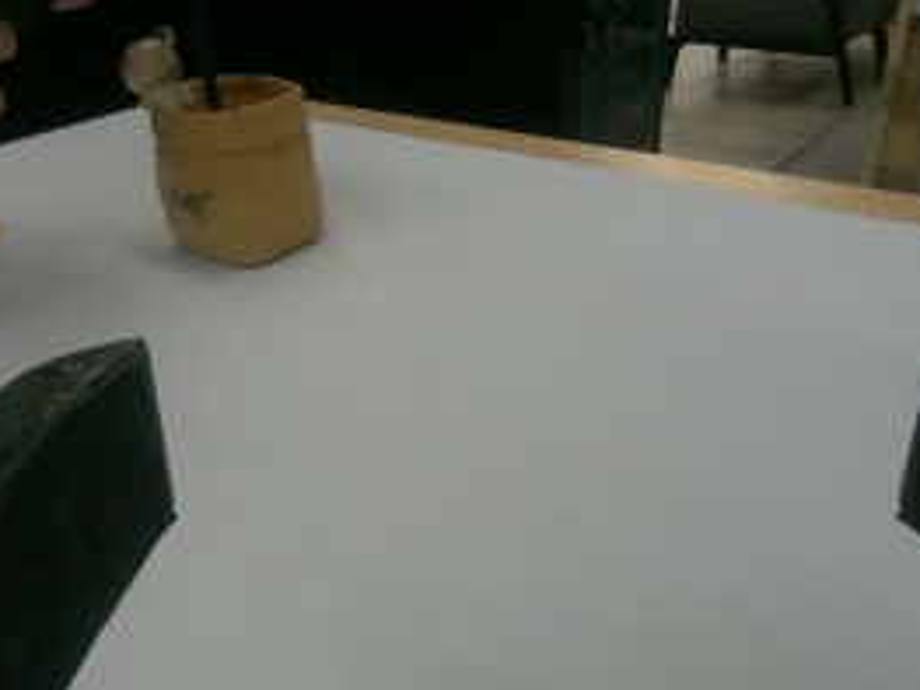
For a two-finger grasp, how wide is the cup near (x=239, y=169)? Tell me briefly. Approximately 7.8 centimeters.
Distance of the cup near (x=239, y=169) from the lens? Answer in a sentence. It's 35.5 centimeters away.
